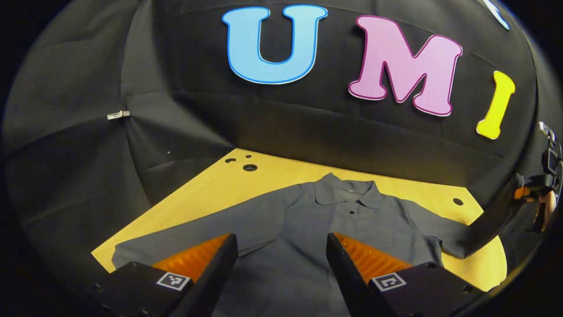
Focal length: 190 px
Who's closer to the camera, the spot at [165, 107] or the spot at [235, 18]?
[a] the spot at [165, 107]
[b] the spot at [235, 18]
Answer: [b]
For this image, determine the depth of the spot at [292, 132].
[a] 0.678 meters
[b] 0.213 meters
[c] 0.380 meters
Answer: [a]
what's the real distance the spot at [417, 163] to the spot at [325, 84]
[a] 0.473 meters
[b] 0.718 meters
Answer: [a]
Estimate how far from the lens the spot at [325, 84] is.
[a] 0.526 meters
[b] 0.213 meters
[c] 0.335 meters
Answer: [a]
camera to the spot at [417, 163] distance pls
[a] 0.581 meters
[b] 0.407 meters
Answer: [a]
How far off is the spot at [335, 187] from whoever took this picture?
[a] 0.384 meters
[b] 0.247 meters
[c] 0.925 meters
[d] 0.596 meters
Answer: [d]
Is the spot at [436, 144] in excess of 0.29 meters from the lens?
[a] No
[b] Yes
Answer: [b]
